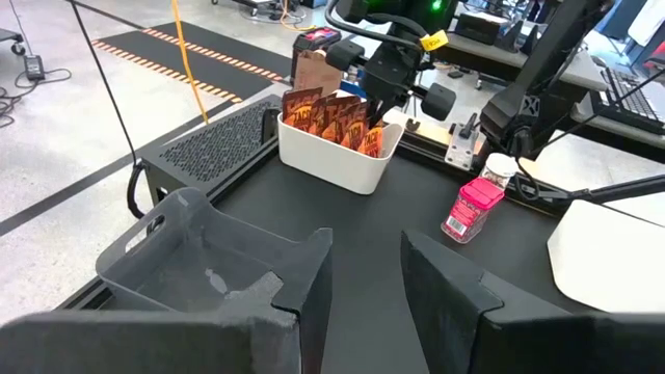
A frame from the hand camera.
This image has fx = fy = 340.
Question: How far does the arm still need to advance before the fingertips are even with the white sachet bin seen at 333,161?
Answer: about 42.7 centimeters

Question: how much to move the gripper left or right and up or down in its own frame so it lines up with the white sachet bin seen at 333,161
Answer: 1.5 centimeters left; 8.5 centimeters down

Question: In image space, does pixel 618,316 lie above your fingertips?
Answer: no

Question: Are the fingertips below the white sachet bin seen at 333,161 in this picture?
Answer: yes

